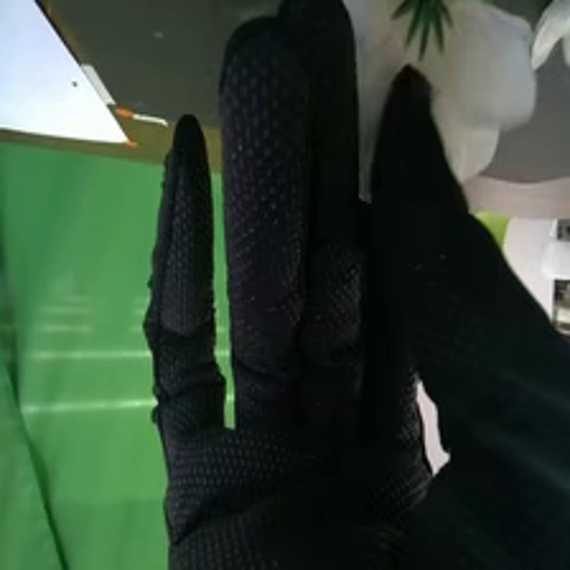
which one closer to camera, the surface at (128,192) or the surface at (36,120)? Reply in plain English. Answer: The surface at (36,120) sits closer.
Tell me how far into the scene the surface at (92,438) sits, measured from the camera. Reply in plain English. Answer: Around 107.7 cm.
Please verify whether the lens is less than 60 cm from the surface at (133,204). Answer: no
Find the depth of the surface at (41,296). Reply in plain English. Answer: Maybe 101.3 cm.
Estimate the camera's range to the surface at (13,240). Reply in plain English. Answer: Roughly 98.8 cm.
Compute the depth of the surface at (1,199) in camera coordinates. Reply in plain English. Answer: Somewhere near 97.5 cm.
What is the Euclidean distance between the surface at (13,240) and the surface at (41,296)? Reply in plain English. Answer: Just about 13.5 cm.
